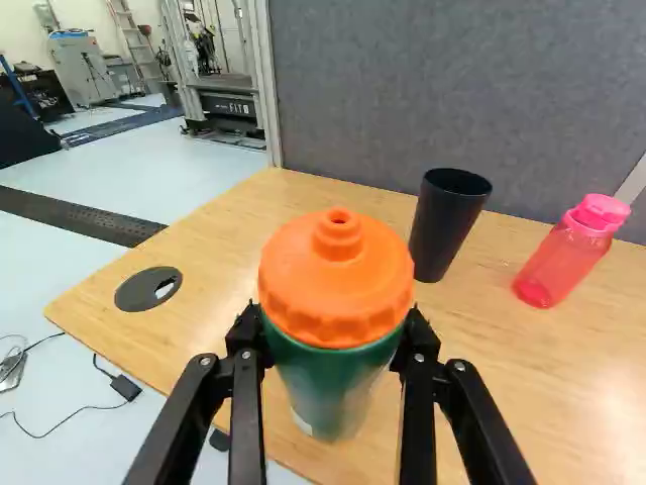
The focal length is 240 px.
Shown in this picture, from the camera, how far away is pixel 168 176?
229.7cm

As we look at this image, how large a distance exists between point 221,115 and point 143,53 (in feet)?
15.32

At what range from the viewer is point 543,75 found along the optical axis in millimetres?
443

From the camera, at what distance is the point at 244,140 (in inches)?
118.66

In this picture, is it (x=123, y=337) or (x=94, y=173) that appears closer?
(x=123, y=337)

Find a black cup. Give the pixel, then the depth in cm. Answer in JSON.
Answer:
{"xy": [445, 226], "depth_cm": 32.9}

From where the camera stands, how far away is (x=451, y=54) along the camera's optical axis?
1.563ft

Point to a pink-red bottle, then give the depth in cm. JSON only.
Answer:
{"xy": [571, 254], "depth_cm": 30.7}

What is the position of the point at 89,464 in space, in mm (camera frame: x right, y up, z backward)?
(-782, -684, -733)

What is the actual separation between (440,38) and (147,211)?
2.14 metres

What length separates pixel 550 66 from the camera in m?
0.43

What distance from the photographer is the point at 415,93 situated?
0.54m

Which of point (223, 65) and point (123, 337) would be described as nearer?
point (123, 337)

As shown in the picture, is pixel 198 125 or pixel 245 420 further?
pixel 198 125

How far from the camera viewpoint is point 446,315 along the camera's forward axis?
0.36 meters

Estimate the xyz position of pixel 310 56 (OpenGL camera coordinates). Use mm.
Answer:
(-51, 473, -574)

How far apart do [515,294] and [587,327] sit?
0.10 meters

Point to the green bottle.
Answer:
(327, 380)

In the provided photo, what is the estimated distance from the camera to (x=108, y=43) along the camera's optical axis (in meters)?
4.51

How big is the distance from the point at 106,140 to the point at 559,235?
4.50 meters
